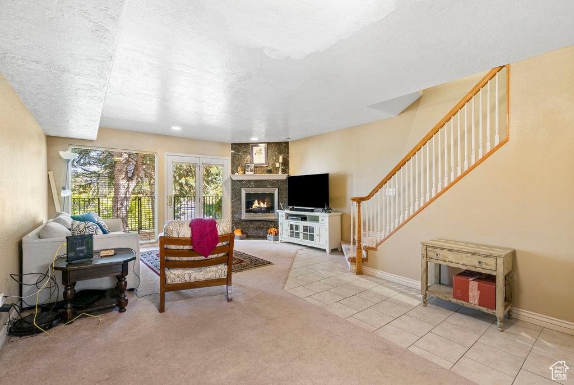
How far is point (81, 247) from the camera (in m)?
2.62
